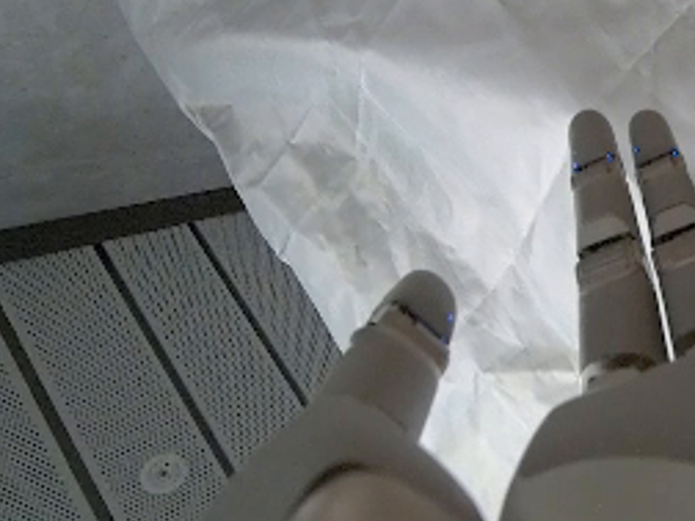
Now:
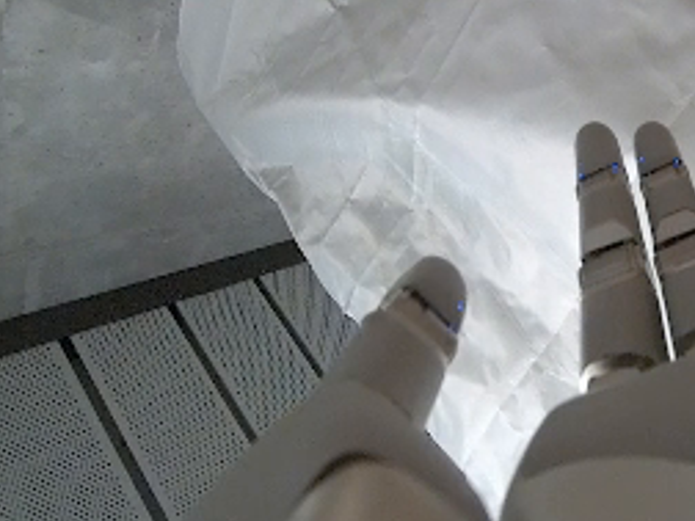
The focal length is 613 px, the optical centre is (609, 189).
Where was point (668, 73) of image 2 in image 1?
[615, 36]
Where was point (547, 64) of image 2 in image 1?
[497, 18]
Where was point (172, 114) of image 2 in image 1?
[105, 43]
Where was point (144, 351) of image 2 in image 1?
[66, 290]
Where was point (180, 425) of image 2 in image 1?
[102, 368]
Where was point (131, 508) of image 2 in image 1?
[44, 449]
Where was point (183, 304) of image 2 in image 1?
[110, 244]
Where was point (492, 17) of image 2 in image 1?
out of view
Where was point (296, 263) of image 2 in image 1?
[234, 210]
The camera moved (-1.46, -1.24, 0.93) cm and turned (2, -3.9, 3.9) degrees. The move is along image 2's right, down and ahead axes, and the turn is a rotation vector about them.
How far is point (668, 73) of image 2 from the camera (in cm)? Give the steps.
In image 1: (615, 36)
Lens distortion: small, but non-square pixels can throw off triangulation
Estimated depth ≈ 47.8 cm
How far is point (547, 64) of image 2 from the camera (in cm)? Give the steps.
In image 1: (497, 18)
Lens distortion: small, but non-square pixels can throw off triangulation
Estimated depth ≈ 54.1 cm
